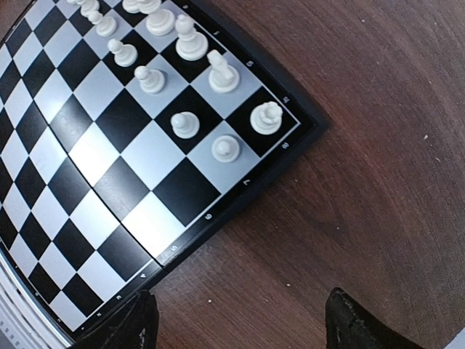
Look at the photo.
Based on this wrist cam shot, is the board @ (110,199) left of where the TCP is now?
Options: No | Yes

Yes

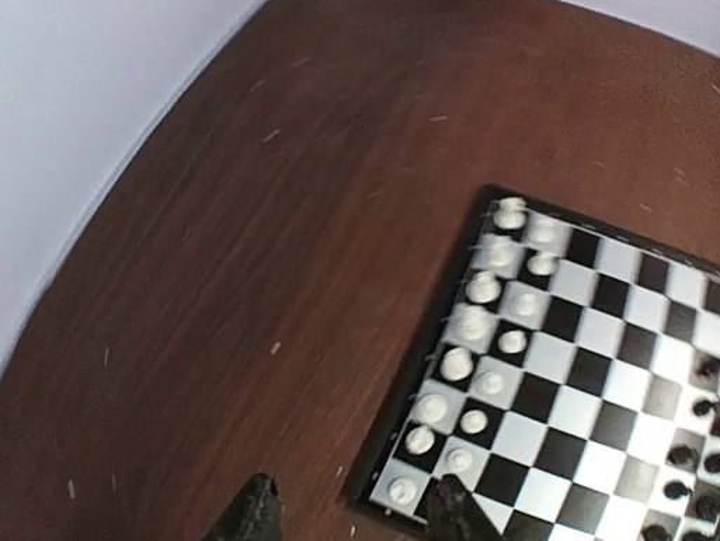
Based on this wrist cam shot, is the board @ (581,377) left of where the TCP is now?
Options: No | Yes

No

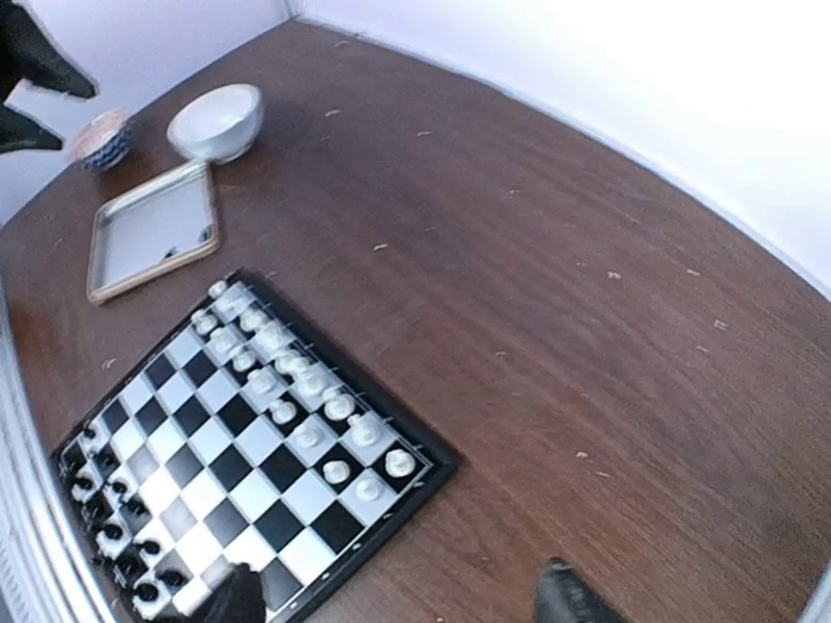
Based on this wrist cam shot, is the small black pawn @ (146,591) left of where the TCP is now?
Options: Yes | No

Yes

